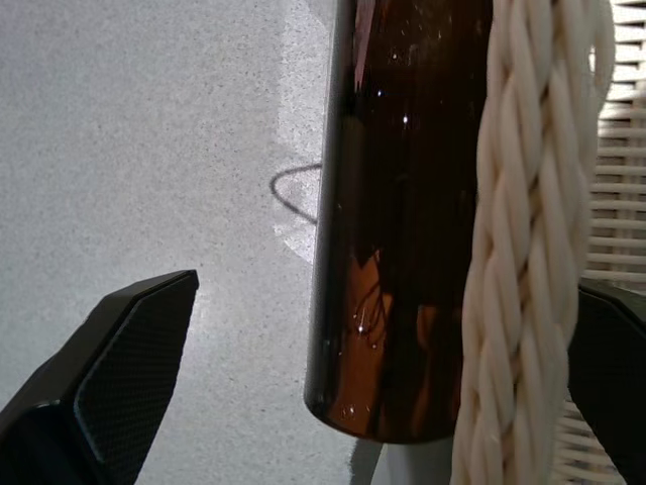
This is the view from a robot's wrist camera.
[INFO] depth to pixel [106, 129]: 50.3 centimeters
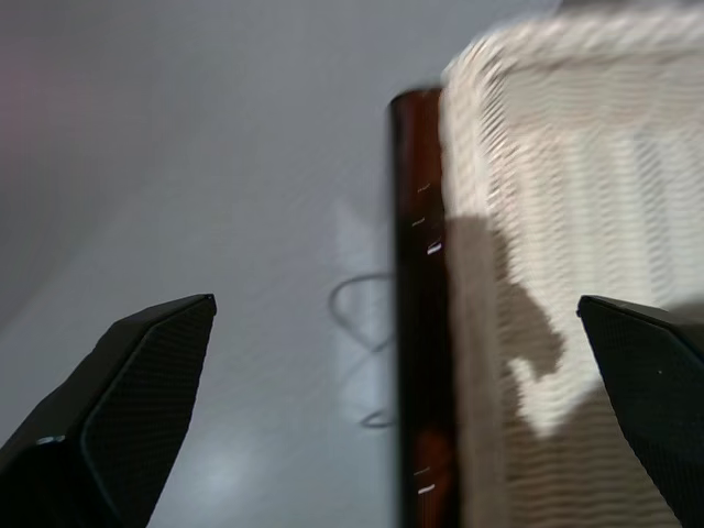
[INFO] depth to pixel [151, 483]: 7.9 centimeters
